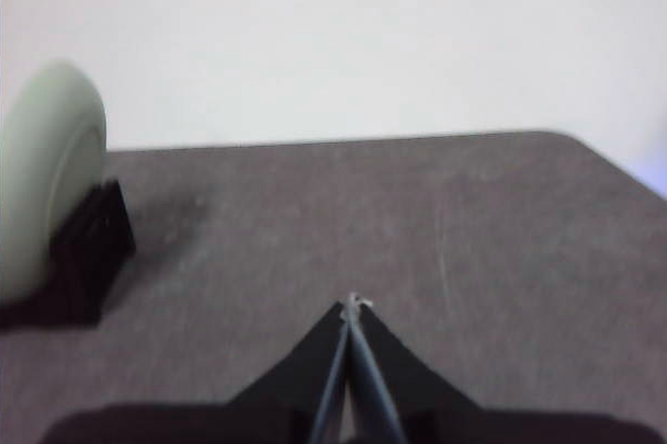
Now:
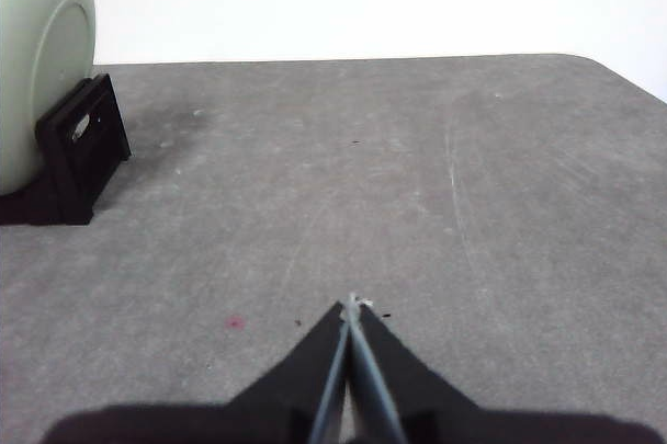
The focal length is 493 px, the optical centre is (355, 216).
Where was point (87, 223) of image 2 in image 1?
[95, 325]
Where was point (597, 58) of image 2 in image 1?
[577, 135]
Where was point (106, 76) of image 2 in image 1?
[115, 182]
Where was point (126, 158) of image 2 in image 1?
[132, 255]
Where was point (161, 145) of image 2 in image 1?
[165, 239]
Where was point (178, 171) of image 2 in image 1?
[182, 267]
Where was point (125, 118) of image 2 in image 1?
[131, 212]
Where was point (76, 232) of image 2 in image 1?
[85, 337]
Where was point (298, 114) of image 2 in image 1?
[296, 201]
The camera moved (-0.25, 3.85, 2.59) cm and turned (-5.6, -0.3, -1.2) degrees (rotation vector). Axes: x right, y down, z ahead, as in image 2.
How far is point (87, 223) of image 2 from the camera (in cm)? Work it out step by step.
Same point in image 1: (95, 325)
Lens distortion: small
With the camera's turn undone = (95, 325) rotated by (5.6, 0.3, 1.2) degrees = (101, 270)
Disparity in y = 270 - 223 = 47 px
Pixels from centre = 270 - 216 = 54 px
Depth = (focal length * move down - pixels from centre * move ahead) / disparity = (493 * 3.85 - 54 * 2.59) / 47 = (1898.05 - 139.86) / 47 = 1758.19 / 47 = 37.4 cm
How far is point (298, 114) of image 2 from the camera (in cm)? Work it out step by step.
Same point in image 1: (296, 201)
Lens distortion: small
With the camera's turn undone = (296, 201) rotated by (5.6, 0.3, 1.2) degrees = (299, 151)
Disparity in y = 151 - 114 = 37 px
Pixels from centre = 151 - 216 = -65 px
Depth = (focal length * move down - pixels from centre * move ahead) / disparity = (493 * 3.85 - (-65) * 2.59) / 37 = (1898.05 - (-168.35)) / 37 = 2066.4 / 37 = 55.8 cm
